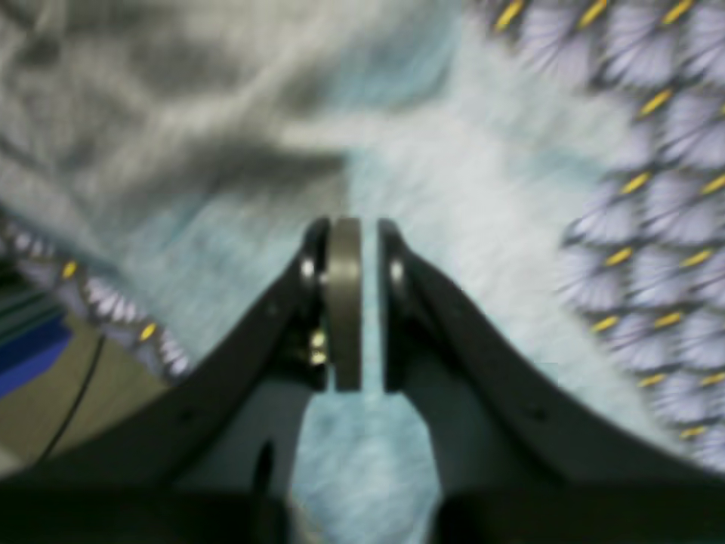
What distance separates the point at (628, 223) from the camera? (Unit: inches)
6 in
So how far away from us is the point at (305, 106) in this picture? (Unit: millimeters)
118 mm
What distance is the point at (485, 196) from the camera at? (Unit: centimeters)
15 cm
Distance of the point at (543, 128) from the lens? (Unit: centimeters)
15 cm
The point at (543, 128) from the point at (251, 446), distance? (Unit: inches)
6 in
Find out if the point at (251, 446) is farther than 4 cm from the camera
yes
